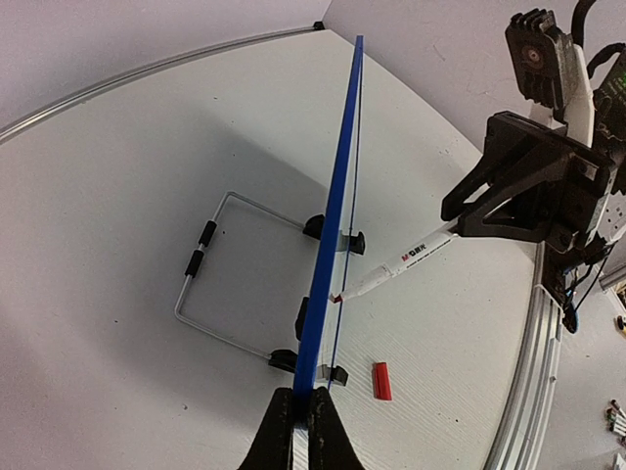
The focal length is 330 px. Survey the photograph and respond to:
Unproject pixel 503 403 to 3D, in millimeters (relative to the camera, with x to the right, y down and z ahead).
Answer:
(277, 244, 364)

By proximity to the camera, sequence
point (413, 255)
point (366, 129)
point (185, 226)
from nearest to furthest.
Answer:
point (413, 255)
point (185, 226)
point (366, 129)

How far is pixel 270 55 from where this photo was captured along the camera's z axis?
0.576m

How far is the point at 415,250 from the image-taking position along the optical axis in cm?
17.6

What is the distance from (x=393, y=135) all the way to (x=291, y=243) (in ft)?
1.080

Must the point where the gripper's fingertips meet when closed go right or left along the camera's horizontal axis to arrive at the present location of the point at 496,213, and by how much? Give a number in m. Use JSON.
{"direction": "right", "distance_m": 0.118}

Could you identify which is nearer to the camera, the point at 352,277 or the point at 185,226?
the point at 185,226

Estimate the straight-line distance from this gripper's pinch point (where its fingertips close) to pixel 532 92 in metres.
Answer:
0.198

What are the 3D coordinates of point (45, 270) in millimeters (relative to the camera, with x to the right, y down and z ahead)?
(-246, 40, 249)

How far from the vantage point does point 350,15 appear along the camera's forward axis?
0.737m

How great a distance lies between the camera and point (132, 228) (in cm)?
30.8

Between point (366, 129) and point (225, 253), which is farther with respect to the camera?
point (366, 129)

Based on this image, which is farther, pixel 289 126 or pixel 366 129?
pixel 366 129

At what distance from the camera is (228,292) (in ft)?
1.035

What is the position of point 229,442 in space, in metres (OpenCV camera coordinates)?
(-0.065, 0.183, 0.241)

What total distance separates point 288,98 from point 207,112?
5.70 inches

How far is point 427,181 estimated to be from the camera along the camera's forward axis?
54.3 cm

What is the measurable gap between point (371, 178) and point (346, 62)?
351 mm

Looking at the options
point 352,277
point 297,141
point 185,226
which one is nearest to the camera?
point 185,226

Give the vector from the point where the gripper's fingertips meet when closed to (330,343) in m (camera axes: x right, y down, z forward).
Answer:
(0.026, 0.065, 0.233)

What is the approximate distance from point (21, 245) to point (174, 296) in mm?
173

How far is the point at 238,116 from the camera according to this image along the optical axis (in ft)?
1.478

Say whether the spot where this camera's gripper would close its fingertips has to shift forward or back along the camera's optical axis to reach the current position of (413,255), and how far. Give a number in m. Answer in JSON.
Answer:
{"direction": "forward", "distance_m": 0.082}

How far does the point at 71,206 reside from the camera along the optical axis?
0.291 meters

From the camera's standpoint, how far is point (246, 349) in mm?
291

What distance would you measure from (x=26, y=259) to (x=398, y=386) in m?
0.407

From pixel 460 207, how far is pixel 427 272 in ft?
0.888
